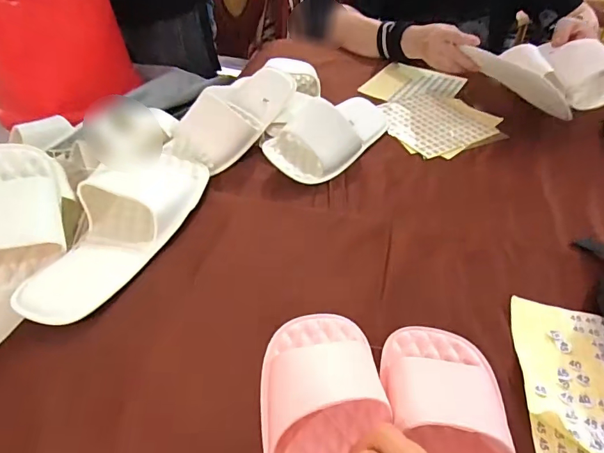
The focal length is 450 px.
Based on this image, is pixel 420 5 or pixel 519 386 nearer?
pixel 519 386

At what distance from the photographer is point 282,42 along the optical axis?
1057mm

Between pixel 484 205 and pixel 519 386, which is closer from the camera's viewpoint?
pixel 519 386

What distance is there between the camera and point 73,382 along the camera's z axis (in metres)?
0.388

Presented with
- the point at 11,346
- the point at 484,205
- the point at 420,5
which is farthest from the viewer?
the point at 420,5

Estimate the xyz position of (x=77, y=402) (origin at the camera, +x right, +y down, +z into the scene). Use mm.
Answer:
(-186, 146, 378)

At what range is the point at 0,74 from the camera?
35.20 inches

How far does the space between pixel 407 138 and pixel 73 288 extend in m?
0.499

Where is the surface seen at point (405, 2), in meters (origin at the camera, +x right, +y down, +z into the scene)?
(0.262, -0.568, 1.117)

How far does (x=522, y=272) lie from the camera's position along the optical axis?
47.7 centimetres

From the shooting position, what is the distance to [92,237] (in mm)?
521

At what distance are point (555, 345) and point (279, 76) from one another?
1.658ft

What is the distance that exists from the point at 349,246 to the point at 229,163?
0.224 meters

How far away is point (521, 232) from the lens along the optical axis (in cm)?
52.6

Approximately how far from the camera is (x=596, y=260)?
0.489 m

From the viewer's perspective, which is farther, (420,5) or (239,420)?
(420,5)

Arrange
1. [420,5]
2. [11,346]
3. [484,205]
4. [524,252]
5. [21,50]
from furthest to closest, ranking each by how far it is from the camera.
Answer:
[420,5]
[21,50]
[484,205]
[524,252]
[11,346]

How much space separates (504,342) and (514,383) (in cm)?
4.6

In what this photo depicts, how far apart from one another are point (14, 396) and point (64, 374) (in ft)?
0.125

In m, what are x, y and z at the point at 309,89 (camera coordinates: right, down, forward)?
(0.015, -0.236, 0.770)

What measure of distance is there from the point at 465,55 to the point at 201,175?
19.73 inches

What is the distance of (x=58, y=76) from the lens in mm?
938

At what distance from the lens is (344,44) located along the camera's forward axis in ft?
3.228
